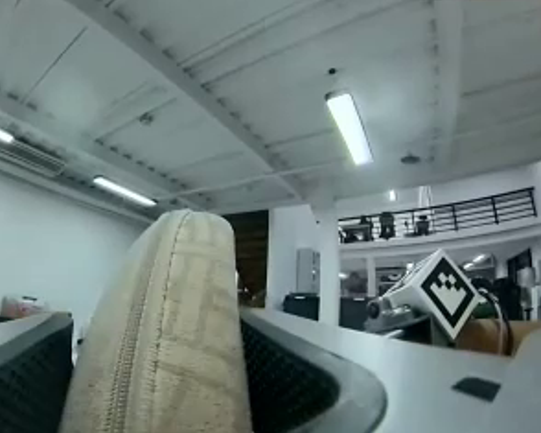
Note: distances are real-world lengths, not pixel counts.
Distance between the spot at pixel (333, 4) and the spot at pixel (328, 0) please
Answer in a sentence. The distance separating the spot at pixel (333, 4) and the spot at pixel (328, 0) is roughly 5 centimetres.
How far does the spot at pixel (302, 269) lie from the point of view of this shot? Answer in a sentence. The distance between the lens and the spot at pixel (302, 269) is 519 centimetres.
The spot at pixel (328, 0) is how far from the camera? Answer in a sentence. The camera sees the spot at pixel (328, 0) at a depth of 156 centimetres.
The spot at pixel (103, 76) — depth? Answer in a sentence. Looking through the camera, the spot at pixel (103, 76) is about 189 centimetres away.
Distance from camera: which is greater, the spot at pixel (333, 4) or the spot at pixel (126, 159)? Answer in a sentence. Of the spot at pixel (333, 4) and the spot at pixel (126, 159), the one sitting further away is the spot at pixel (126, 159).
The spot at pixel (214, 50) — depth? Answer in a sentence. The z-distance from the camera to the spot at pixel (214, 50) is 185 centimetres.
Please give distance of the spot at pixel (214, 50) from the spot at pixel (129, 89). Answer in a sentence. The segment joining the spot at pixel (214, 50) and the spot at pixel (129, 89) has a length of 90 centimetres.
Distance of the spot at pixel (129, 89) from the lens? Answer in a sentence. The distance from the camera to the spot at pixel (129, 89) is 211 centimetres.
